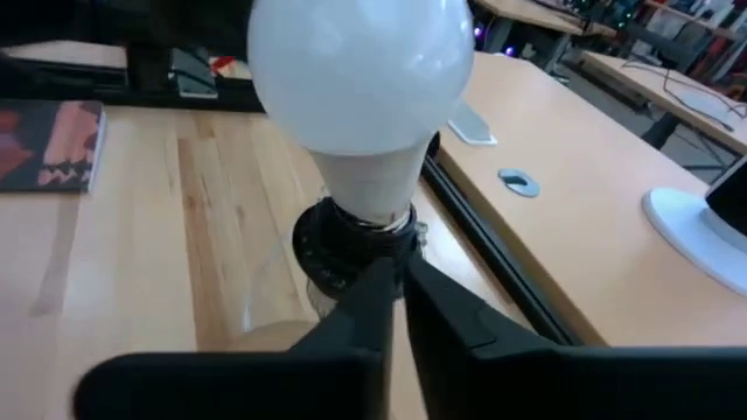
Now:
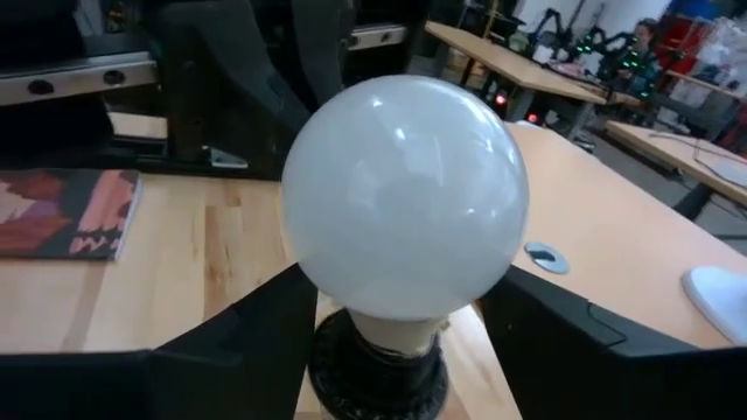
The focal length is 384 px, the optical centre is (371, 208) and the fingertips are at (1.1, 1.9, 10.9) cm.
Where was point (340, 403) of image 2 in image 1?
[326, 275]
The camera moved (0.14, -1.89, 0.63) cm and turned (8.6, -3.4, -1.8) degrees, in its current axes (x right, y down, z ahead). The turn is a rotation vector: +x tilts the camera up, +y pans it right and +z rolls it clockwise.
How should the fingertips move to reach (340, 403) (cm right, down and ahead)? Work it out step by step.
In image 1: (326, 275)
Lens distortion: small
Corrected for the turn = (326, 275) rotated by (-8.6, 3.4, 1.8) degrees = (345, 335)
Shift in y = 335 - 403 = -68 px
Pixels from centre = 335 - 208 = 127 px
Depth = (focal length * move down - pixels from centre * move ahead) / shift = (384 * (-1.89) - 127 * 0.63) / (-68) = (-725.76 - 80.01) / (-68) = -805.77 / (-68) = 11.8 cm
Right of the camera = (x - centre x) * depth / focal length = (340 - 371) * 11.8 / 384 = -1.0 cm
Down from the camera = (y - centre y) * depth / focal length = (403 - 208) * 11.8 / 384 = 6.0 cm
Offset = (right, down, depth) - fingertips = (-1.0, 6.0, 11.8) - (1.1, 1.9, 10.9) = (-2.1, 4.1, 0.9) cm
If I closed now, would that point be between the fingertips? no
